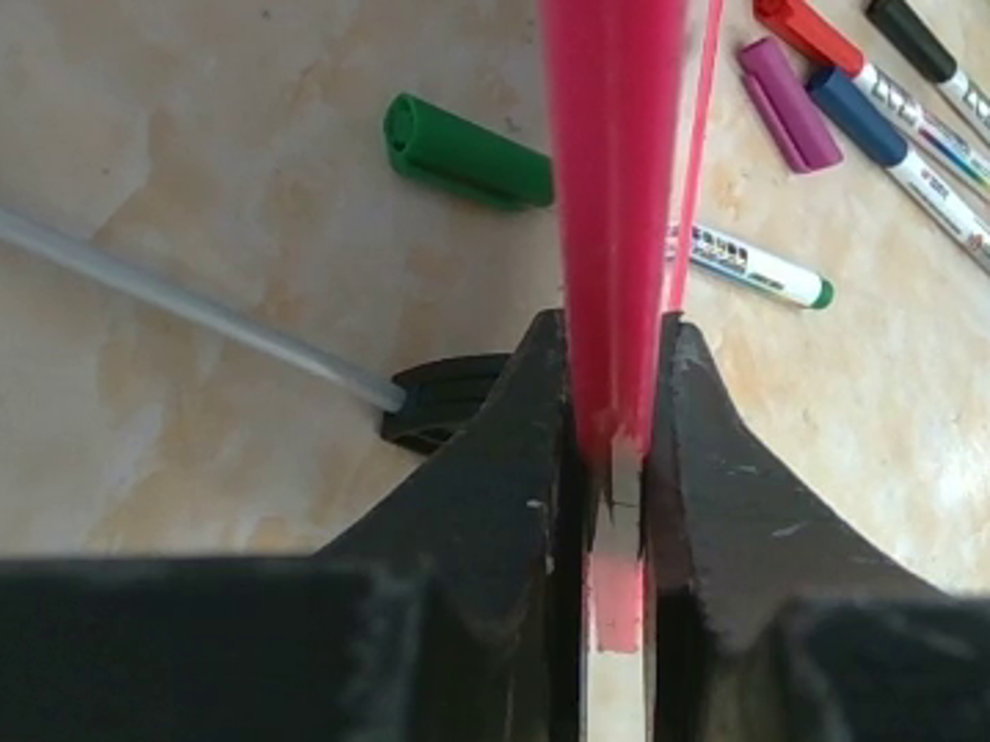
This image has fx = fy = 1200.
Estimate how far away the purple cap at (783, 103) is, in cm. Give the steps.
Physical size ≈ 4.2 cm
Opposite edges: (749, 44), (823, 170)
Size in pixels = √((823 - 749)² + (170 - 44)²) = 146 px
Distance = focal length · physical size / size in pixels = 1200 · 4.2 / 146 = 34.5 cm
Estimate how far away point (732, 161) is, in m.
0.320
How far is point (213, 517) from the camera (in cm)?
19.3
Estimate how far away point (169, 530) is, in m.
0.187
